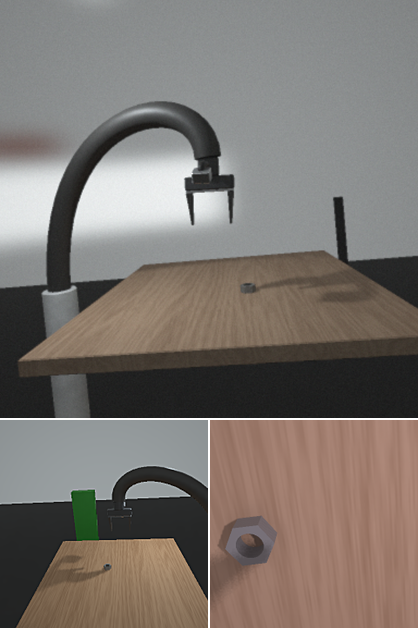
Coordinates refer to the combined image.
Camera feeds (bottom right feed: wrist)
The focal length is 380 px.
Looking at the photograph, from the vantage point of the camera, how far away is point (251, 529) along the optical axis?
0.932 feet

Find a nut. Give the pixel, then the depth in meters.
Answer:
(247, 550), 0.303 meters

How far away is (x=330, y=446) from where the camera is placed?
0.27 meters

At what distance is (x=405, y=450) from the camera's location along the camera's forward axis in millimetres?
271

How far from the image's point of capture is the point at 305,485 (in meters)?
0.29

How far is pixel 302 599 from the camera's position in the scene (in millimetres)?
331
